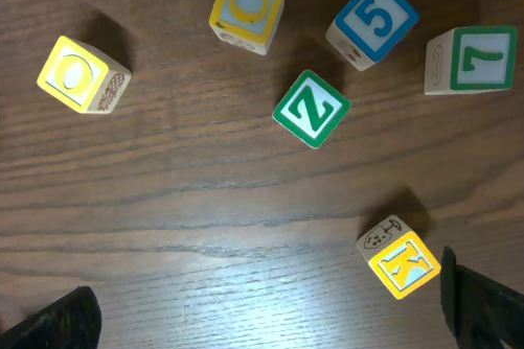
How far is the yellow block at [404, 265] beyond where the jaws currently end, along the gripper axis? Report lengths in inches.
Roughly 3.1in.
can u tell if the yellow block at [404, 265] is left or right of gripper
Pretty sure it's right.
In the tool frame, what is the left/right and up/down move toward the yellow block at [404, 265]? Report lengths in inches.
Move 3.1in to the right and 1.9in down.
